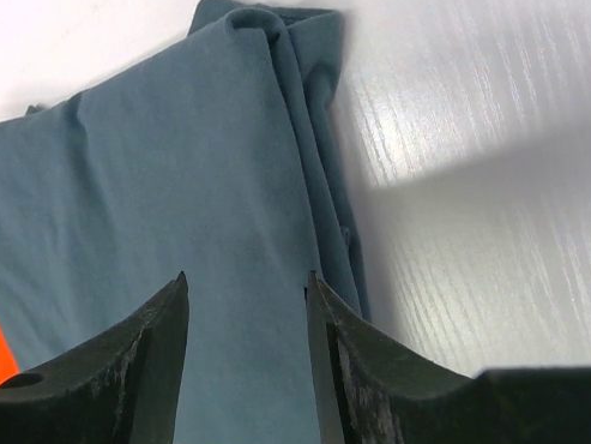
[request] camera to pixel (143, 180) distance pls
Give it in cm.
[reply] 22.0 cm
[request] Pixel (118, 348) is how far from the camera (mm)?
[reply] 88 mm
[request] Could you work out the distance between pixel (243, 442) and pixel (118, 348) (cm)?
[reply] 15.4 cm
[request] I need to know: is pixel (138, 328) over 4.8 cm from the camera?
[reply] yes
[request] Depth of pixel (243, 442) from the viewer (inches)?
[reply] 8.7 in
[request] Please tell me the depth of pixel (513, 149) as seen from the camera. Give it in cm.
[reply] 16.5 cm
